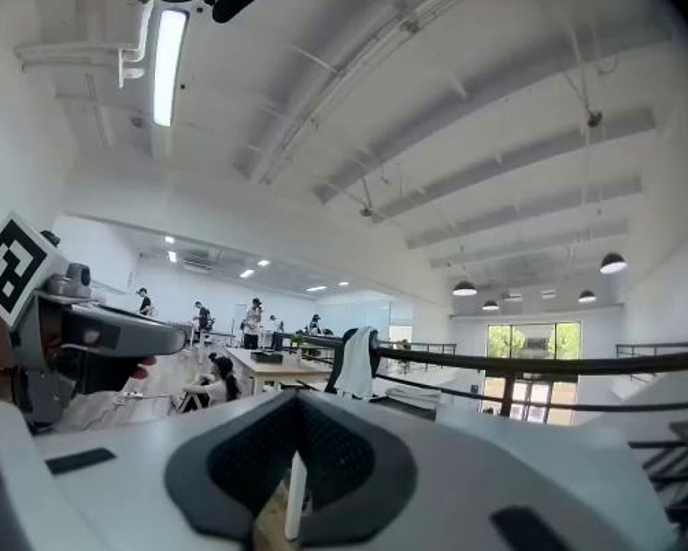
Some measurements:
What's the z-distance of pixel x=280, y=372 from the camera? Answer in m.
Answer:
Roughly 1.449 m from the viewpoint.
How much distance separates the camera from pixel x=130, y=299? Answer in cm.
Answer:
Roughly 361.9 cm.
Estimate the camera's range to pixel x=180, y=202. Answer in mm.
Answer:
Roughly 2445 mm from the viewpoint.
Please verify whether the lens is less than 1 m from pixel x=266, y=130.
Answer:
no
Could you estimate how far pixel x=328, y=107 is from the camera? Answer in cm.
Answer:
It's 192.4 cm away.
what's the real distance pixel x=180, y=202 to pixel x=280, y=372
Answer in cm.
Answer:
290.0 cm or so.
